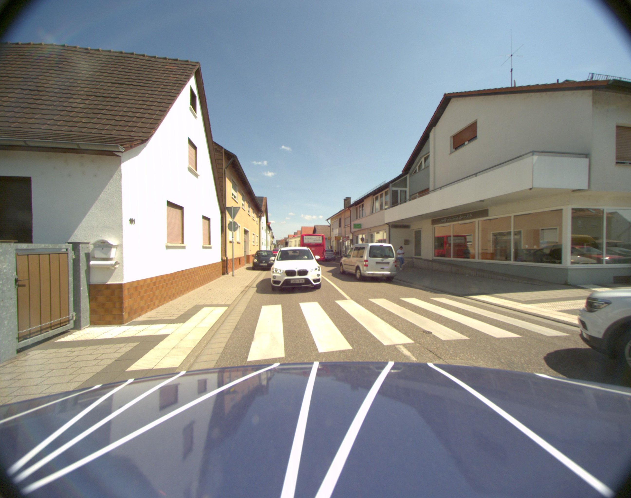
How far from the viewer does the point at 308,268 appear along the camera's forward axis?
809 cm

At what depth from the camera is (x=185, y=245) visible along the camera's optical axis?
292 inches

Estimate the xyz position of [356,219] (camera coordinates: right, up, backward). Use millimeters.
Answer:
(4868, 3907, -27047)

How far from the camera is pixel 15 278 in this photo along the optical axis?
3.20 meters

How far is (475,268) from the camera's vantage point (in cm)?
1238

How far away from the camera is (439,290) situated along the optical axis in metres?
8.75

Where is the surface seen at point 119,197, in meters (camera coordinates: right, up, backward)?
(-3.89, 1.07, -4.36)

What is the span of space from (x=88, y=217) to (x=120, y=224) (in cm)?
50

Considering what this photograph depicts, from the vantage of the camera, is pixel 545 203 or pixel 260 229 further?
pixel 260 229

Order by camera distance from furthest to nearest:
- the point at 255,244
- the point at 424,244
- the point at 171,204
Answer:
1. the point at 255,244
2. the point at 424,244
3. the point at 171,204

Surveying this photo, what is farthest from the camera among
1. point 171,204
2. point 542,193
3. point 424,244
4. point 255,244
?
point 255,244

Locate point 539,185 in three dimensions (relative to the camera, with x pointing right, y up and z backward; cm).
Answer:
(740, 218, -736)

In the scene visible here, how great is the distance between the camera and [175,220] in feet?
22.5

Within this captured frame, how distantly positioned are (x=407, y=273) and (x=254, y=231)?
699 inches

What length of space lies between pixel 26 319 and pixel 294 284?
5453mm

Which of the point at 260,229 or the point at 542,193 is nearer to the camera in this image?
the point at 542,193

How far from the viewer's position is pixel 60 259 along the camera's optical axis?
3885 millimetres

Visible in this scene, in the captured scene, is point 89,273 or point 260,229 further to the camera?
point 260,229

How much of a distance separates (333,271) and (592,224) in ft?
44.2

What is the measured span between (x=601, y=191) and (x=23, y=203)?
15.9 metres

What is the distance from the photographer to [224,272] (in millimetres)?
12446

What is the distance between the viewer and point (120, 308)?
436cm

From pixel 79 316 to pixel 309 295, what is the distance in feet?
18.0
